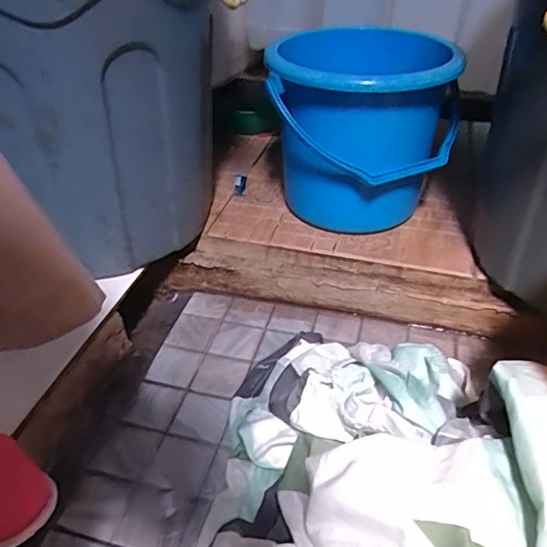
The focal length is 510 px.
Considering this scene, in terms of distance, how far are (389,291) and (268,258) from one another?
0.187 meters

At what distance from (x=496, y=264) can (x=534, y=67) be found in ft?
0.843

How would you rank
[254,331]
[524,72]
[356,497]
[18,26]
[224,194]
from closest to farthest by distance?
[356,497] < [18,26] < [524,72] < [254,331] < [224,194]

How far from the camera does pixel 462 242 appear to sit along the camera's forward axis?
0.769 metres

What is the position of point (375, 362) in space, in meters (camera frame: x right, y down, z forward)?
(0.109, 0.094, 0.545)

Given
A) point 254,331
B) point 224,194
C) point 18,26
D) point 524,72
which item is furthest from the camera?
point 224,194

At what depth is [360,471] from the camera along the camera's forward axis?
411mm

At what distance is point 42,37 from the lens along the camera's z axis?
0.497 metres

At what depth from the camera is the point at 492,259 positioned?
71.5cm

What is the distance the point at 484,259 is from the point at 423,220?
0.121 meters

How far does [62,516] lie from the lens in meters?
0.527

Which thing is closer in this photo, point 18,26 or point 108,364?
point 18,26

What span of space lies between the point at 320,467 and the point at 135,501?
0.754 feet

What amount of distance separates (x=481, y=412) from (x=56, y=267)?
400 millimetres

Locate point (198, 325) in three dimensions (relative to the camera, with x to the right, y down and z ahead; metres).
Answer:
(-0.110, 0.077, 0.753)

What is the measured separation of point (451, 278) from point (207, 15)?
48.3 centimetres

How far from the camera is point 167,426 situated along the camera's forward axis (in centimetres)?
62.1

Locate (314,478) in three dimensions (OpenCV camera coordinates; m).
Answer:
(0.035, 0.173, 0.433)

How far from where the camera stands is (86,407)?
2.051 ft

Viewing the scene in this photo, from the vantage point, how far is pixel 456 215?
0.828 m

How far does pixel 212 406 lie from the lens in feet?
2.098

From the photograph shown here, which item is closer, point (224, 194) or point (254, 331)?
point (254, 331)

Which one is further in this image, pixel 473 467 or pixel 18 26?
pixel 18 26
